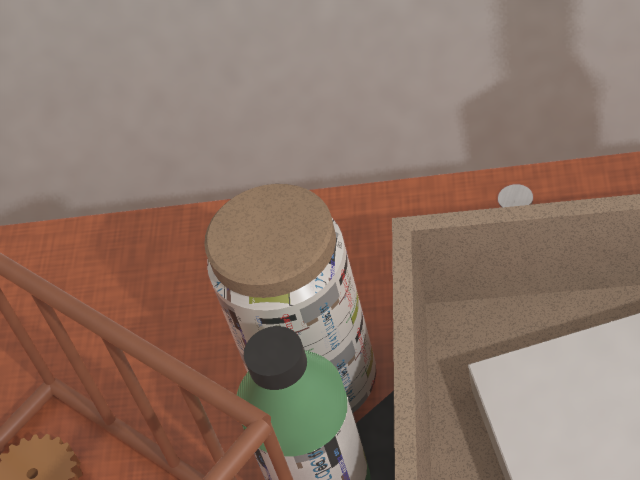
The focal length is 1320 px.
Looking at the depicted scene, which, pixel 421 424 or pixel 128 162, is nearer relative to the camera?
pixel 421 424

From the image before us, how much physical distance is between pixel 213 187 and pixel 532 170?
0.475 m

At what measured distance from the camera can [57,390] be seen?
2.714ft

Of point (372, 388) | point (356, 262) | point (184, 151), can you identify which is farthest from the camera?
point (184, 151)

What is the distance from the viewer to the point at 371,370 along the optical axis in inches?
30.89

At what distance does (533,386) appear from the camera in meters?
0.742

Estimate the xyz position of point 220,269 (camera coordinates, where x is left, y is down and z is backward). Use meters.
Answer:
(0.052, 0.015, -0.690)

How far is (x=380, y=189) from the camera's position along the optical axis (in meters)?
0.900

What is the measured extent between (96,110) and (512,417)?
2.005 ft

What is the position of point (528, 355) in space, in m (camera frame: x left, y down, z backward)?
(-0.119, 0.066, -0.756)

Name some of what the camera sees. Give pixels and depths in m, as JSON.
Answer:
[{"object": "coin", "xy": [515, 196], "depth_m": 0.871}, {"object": "bottle", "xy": [302, 408], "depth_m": 0.669}]

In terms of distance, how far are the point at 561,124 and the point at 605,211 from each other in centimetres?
47.7

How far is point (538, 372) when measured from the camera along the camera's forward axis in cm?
74.7

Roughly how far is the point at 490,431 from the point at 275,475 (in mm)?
126

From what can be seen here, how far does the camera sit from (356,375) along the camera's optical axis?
765 millimetres

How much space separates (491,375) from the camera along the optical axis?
0.752 metres

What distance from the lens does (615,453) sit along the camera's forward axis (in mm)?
707

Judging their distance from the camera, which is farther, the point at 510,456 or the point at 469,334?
the point at 469,334
